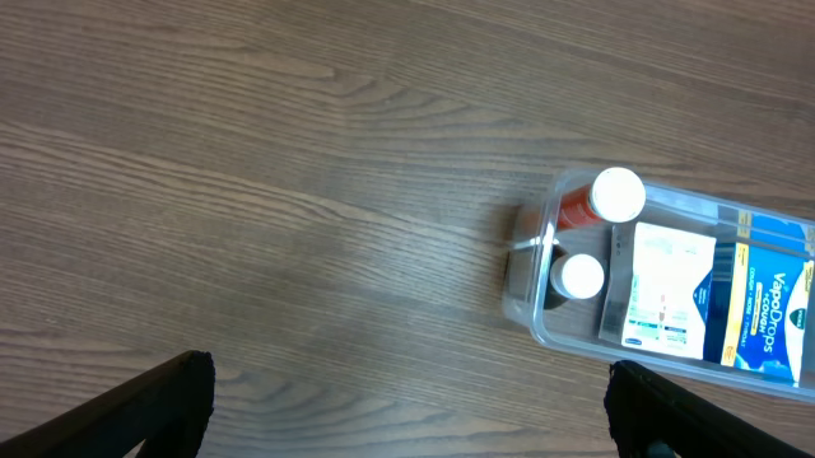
how much further does the gripper need to advance to be level with the white cap @ x=618, y=188
Answer in inches.
For the fingertips to be even with the white cap @ x=618, y=188, the arm must advance 6.7 inches.
Left/right offset of the white cap @ x=618, y=188 with respect to the end effector, in inches?
The lateral shift required before the jaws line up with the white cap @ x=618, y=188 is 5.1 inches to the right.
From this vantage point, how far off is the container @ x=678, y=216, in inches?
The z-distance from the camera to the container @ x=678, y=216 is 13.7 inches.
Need the left-right offset of the container @ x=678, y=216 wrt the fingertips. Answer in inches.
The left/right displacement of the container @ x=678, y=216 relative to the tool tip is 9.0 inches to the right.
